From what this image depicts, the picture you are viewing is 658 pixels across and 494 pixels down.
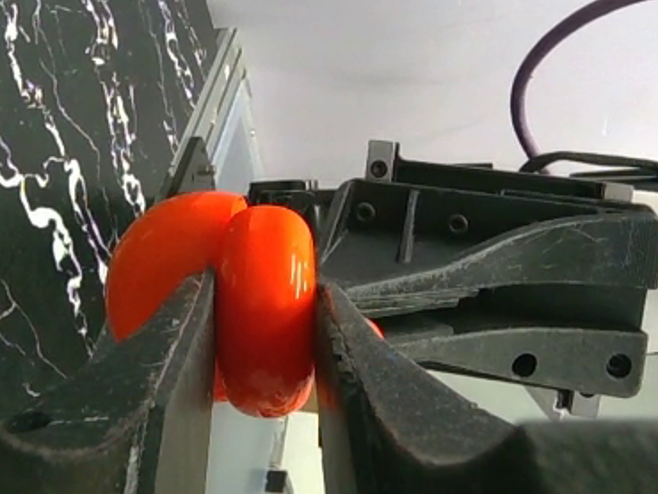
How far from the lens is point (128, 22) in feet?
1.644

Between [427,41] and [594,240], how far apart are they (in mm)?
581

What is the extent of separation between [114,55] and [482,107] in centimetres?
46.5

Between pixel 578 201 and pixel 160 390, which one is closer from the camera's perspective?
pixel 160 390

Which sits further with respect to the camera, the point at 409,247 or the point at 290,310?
the point at 409,247

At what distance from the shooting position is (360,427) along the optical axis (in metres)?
0.070

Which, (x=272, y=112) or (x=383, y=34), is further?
(x=272, y=112)

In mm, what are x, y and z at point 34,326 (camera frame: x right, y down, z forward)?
(-163, 44, 378)

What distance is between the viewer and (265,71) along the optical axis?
79.7 centimetres

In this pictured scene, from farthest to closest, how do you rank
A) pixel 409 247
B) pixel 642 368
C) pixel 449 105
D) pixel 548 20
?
pixel 449 105 → pixel 548 20 → pixel 642 368 → pixel 409 247

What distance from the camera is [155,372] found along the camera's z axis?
0.091m

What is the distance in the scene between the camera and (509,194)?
23.9 centimetres

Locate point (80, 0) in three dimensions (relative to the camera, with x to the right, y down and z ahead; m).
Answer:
(-0.160, -0.159, 0.428)

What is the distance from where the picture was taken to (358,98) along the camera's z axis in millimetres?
814

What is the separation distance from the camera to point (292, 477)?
1.063 meters

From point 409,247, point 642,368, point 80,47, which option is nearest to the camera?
point 409,247

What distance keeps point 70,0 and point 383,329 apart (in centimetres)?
33.8

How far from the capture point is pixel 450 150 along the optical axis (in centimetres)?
85.5

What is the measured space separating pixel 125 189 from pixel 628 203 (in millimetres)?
364

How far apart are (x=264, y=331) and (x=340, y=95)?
70.8cm

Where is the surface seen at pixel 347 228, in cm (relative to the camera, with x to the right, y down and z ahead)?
(0.6, -0.6, 22.6)

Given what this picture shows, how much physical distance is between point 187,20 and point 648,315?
0.512 meters

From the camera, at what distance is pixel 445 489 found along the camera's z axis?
0.043m
